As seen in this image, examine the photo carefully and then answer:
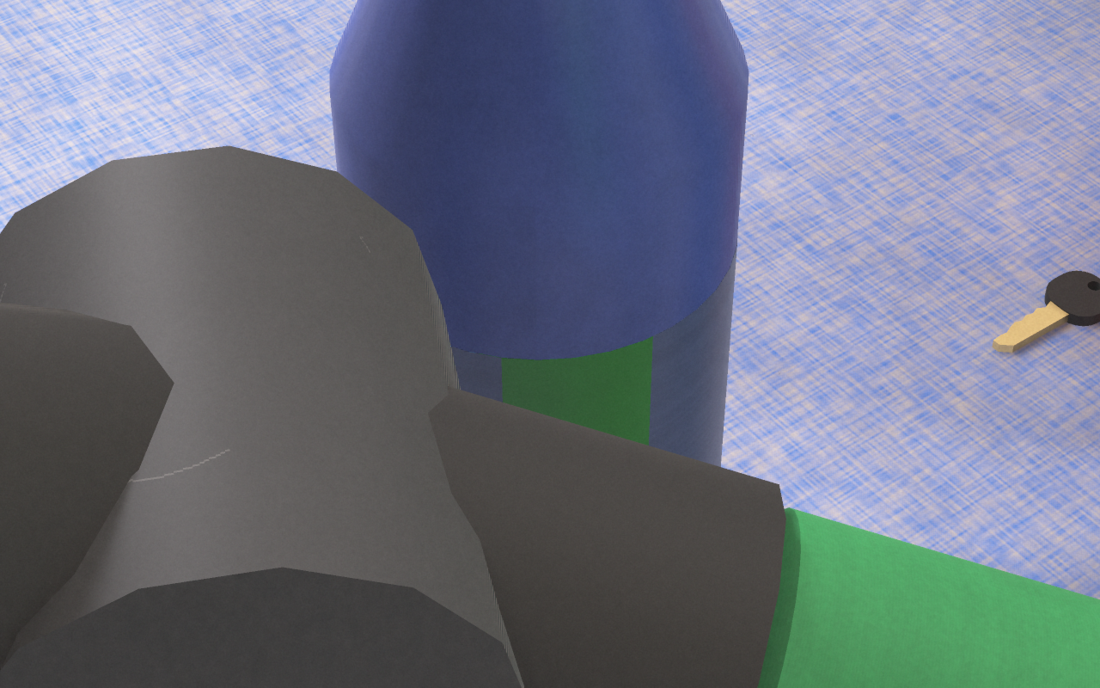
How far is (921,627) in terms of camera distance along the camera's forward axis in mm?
273

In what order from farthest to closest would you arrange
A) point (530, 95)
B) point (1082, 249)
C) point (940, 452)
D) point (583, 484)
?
point (1082, 249) > point (940, 452) > point (530, 95) > point (583, 484)

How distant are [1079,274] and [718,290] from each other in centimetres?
25.3

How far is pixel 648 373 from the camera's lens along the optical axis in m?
0.394

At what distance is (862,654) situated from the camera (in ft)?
0.882

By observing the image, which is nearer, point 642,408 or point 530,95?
point 530,95

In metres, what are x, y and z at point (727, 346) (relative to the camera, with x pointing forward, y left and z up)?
(0.420, -0.035, 0.000)

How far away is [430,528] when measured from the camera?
0.834 ft

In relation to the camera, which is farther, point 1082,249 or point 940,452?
point 1082,249

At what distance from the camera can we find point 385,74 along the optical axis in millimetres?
364

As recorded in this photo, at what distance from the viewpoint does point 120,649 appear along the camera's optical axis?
240 mm

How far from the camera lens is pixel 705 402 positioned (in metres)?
0.416

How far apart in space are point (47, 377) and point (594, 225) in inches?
5.42

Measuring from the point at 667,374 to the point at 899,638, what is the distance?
0.435ft

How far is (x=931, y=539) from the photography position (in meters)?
0.551

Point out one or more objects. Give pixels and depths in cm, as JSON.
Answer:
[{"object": "key", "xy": [1061, 307], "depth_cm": 60.9}]

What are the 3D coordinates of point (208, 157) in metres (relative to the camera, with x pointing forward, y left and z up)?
(0.288, 0.046, 0.025)

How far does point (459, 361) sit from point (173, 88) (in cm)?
33.4
